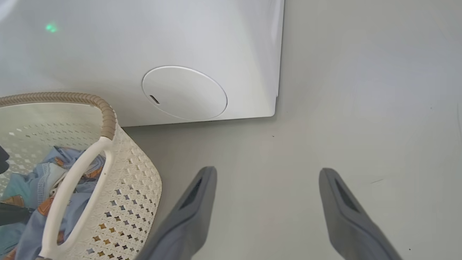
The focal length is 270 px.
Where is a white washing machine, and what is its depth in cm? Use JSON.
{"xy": [132, 21], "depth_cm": 23.4}
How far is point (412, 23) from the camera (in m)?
0.42
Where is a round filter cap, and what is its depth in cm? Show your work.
Location: (184, 93)
Edge pixels: (144, 76), (224, 110)
Apparent size = sqrt((224 - 144)**2 + (110 - 76)**2) = 87 px
Real size ~ 10.1 cm
Depth = focal length * real size / apparent size = 270 * 10.1 / 87 = 31.3 cm
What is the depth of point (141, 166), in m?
0.30
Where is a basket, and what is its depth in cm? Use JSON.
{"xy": [132, 191], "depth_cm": 28.4}
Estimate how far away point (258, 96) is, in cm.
31.1
